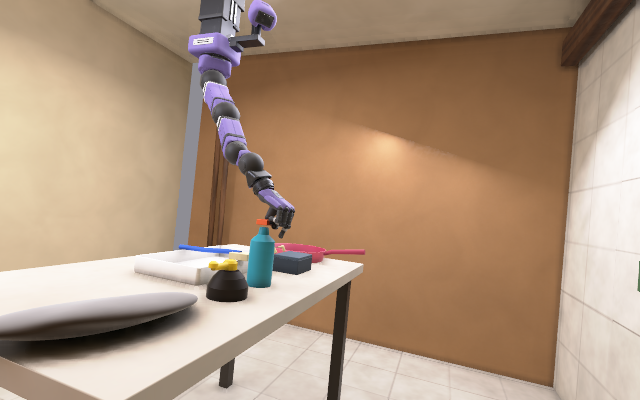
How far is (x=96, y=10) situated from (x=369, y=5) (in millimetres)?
1933

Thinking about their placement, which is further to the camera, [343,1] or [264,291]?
[343,1]

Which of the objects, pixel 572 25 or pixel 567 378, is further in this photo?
pixel 572 25

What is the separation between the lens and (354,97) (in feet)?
8.37

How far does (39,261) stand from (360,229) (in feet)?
7.12

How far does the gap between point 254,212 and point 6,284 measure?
81.51 inches

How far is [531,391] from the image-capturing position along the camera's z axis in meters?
1.93

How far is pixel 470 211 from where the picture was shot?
2218mm

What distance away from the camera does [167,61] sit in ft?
9.68

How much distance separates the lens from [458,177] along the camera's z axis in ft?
7.40

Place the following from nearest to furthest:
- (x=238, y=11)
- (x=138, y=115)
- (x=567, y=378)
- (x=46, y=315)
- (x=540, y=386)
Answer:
(x=46, y=315) → (x=238, y=11) → (x=567, y=378) → (x=540, y=386) → (x=138, y=115)

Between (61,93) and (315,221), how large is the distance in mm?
1944

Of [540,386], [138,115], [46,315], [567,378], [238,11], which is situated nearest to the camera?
[46,315]

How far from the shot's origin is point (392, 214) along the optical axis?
7.872ft

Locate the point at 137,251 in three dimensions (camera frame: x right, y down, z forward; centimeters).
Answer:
(-157.2, 44.3, 282.1)

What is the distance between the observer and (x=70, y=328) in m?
0.47

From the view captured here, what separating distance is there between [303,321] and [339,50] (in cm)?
217.6

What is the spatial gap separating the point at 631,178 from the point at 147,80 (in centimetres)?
323.0

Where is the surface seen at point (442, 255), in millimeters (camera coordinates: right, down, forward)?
(847, 384, 2265)

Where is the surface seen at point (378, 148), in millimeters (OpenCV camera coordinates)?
(440, -387, 2462)

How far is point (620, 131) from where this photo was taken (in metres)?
1.48

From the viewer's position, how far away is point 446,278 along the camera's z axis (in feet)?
7.38

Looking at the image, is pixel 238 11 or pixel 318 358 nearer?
pixel 238 11
